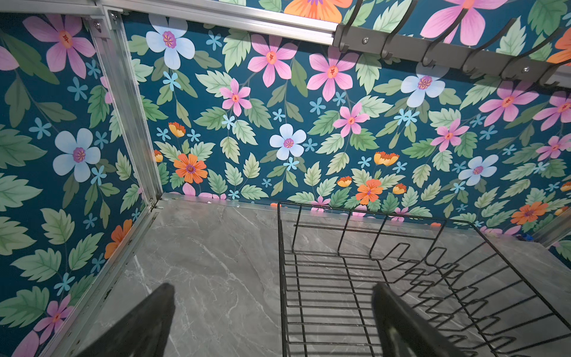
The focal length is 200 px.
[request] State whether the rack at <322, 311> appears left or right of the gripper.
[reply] right
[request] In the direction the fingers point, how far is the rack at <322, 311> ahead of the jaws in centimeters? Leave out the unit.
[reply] 17.0
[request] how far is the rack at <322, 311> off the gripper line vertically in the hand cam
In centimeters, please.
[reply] down: 28.7
